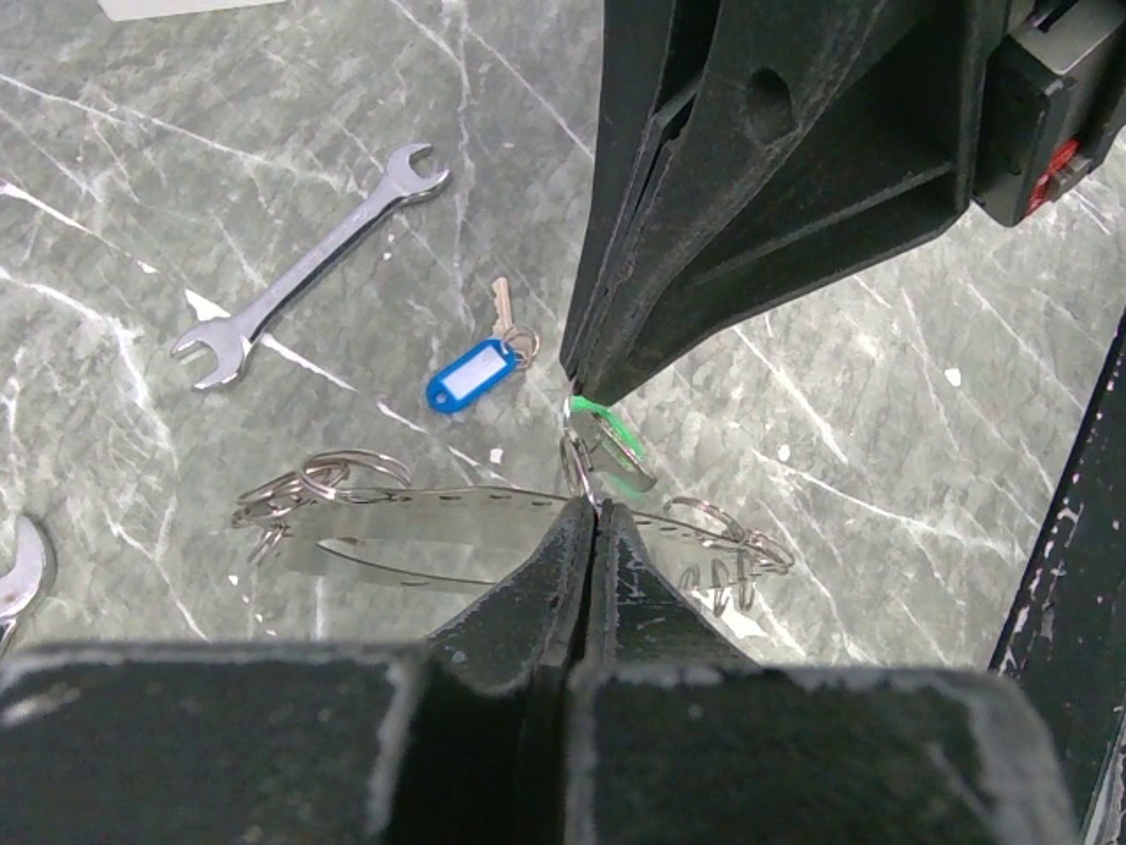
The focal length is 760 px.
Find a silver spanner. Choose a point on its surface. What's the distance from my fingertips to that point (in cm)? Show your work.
Where the fingertips would meet: at (602, 516), depth ≈ 14.9 cm
Silver spanner: at (227, 333), depth ≈ 36.5 cm
Ahead = object depth - fingertip depth = 36.5 - 14.9 = 21.6 cm
Right of the fingertips ≈ -19.0 cm
Down from the fingertips ≈ -6.3 cm
Total distance = sqrt(ahead^2 + right^2 + down^2) = sqrt(21.6^2 + (-19.0)^2 + (-6.3)^2) = 29.4 cm
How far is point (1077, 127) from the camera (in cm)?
11.3
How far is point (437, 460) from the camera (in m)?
0.36
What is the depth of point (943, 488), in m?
0.39
